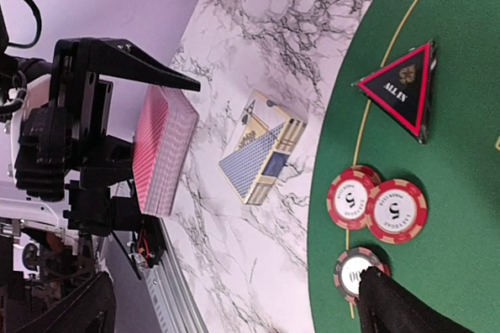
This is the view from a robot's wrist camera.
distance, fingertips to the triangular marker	15.4 cm
